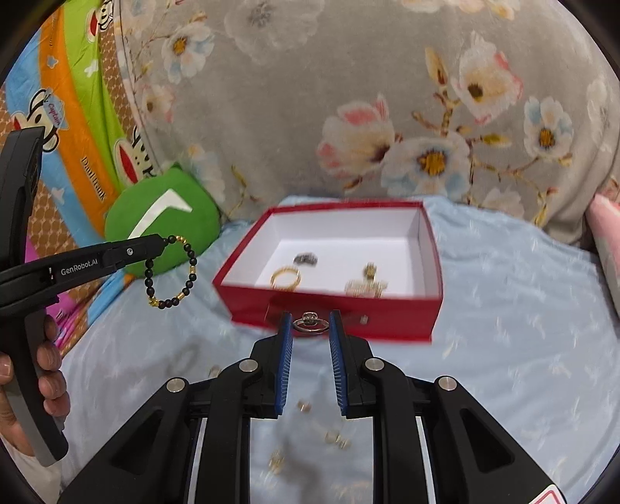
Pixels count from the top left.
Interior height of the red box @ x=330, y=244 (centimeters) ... 8.7 centimeters
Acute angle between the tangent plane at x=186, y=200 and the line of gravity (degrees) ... 36°
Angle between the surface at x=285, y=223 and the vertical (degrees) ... 2°
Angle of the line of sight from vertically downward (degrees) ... 58°
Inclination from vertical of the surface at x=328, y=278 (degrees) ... 85°
